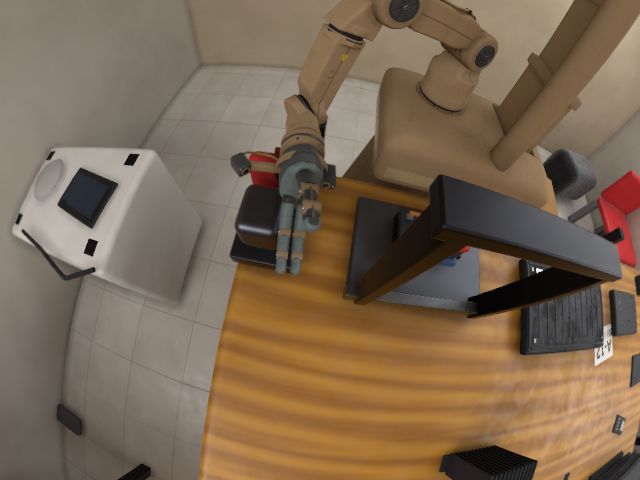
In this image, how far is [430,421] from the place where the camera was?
1.180 feet

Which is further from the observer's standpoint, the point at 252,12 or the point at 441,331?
the point at 252,12

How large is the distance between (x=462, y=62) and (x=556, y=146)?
2.563 meters

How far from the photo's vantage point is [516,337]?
1.393 ft

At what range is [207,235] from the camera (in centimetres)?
122.6

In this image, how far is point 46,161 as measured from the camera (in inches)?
26.44

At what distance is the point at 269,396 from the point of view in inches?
14.31

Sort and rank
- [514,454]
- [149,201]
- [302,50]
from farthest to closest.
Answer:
[302,50] > [149,201] > [514,454]

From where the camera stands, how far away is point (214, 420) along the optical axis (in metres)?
0.337

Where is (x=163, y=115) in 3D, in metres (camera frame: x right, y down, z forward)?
(-1.140, -0.907, 1.522)

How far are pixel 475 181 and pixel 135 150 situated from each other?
0.996m

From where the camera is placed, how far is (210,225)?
1.247 meters

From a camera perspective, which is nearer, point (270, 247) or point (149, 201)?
point (270, 247)

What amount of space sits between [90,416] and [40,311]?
0.618 meters

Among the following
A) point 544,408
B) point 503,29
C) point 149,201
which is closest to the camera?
point 544,408

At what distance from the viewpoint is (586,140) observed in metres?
1.471

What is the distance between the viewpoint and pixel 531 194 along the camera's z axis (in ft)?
1.407

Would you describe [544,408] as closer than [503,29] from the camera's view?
Yes

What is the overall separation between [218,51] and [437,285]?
2.273m

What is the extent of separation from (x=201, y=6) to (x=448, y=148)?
2.069m

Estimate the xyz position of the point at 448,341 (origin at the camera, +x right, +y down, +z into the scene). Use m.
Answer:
(0.236, 0.186, 0.417)

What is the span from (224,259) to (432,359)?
1031mm

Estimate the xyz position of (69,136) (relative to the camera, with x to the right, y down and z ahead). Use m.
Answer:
(-1.221, -0.504, 0.785)
